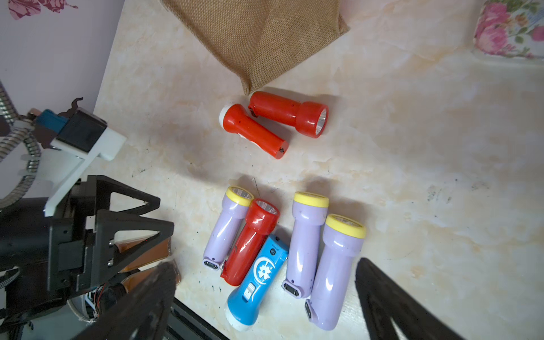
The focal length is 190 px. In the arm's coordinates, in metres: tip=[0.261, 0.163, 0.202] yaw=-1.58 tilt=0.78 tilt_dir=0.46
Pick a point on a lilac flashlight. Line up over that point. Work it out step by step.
Lilac flashlight: pixel (238, 197)
Going straight down, the gripper lands at: (318, 234)
Offset right in the picture ≈ -0.111 m
Offset up in the picture ≈ 0.044 m
Picture right, in the arm's axes = (cos(yaw), sin(yaw)) = (cos(-1.58), sin(-1.58)) = (-0.009, -1.000)
Picture up, in the arm's axes = (-sin(yaw), cos(yaw)) = (1.000, -0.009)
Move = offset right * picture right + offset up * picture up = -0.111 * (-0.009, -1.000) + 0.044 * (1.000, -0.009) = (0.045, 0.111) m
Goal = tip + move = (0.261, 0.163) + (0.045, 0.111) = (0.306, 0.274) m
Distance to move = sqrt(0.045^2 + 0.111^2) = 0.120 m
Lined up to begin with (within 0.02 m)? 0.120 >= 0.02, so no
